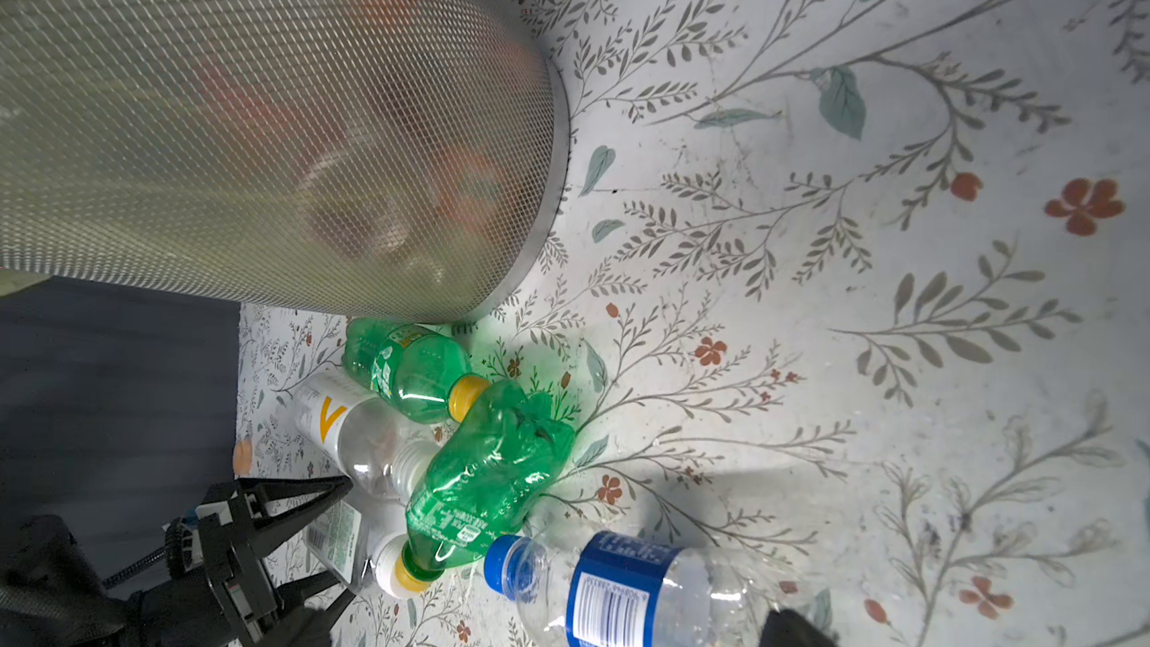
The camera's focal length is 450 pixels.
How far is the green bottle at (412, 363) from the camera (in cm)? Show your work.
Actual size ≈ 5.4 cm
Endpoints: (387, 400), (434, 332)
Size in the image = √((434 − 387)² + (400 − 332)²) = 83 px
Distance from the camera = focal length × actual size ÷ size in the image = 450 × 5.4 ÷ 83 = 29.3 cm
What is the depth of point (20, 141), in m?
0.141
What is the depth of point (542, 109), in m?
0.284
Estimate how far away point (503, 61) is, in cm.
25.8
